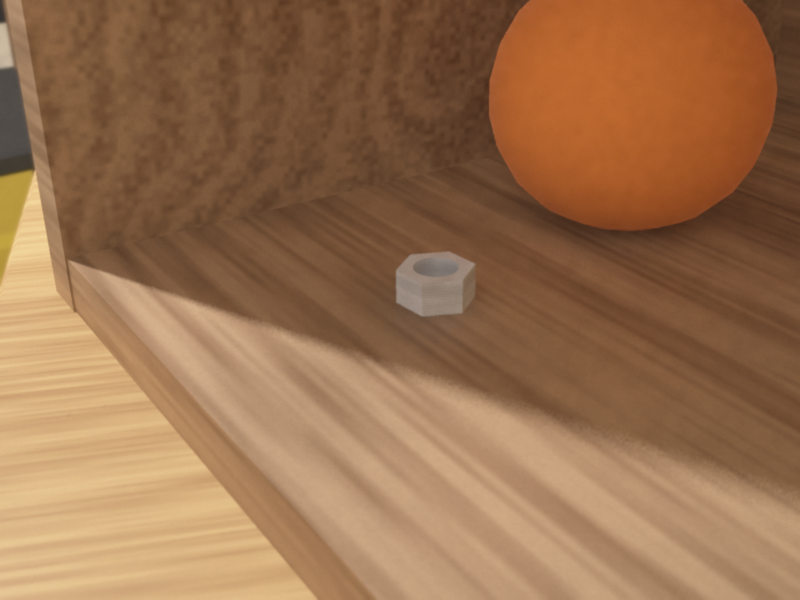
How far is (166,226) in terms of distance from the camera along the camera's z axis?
0.955ft

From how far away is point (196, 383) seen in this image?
222mm

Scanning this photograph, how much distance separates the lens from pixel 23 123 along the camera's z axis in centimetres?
141.9

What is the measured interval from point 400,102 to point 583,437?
0.15 meters

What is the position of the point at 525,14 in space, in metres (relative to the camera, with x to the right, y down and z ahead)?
(0.031, -0.071, 0.271)

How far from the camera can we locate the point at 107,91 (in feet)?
0.88

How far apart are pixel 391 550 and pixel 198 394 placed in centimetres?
6.2

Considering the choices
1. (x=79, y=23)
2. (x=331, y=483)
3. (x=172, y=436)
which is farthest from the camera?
(x=79, y=23)

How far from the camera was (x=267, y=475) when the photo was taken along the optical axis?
0.19 m

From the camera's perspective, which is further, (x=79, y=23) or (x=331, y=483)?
(x=79, y=23)

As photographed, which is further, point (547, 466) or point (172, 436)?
point (172, 436)

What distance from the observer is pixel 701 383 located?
218 mm

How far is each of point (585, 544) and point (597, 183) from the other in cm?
11.0

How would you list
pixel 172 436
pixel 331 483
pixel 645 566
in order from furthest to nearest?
1. pixel 172 436
2. pixel 331 483
3. pixel 645 566

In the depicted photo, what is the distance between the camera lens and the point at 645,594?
0.16 m

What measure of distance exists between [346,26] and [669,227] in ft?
0.34

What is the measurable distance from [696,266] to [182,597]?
14.8cm

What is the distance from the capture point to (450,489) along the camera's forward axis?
7.41 inches

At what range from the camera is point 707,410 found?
0.21 metres

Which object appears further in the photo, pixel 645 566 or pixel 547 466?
pixel 547 466

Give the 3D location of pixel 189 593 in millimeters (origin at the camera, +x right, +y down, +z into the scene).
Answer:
(-36, 50, 188)

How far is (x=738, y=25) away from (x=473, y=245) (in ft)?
0.27

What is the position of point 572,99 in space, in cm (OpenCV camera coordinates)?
(4.0, -4.6, 25.3)
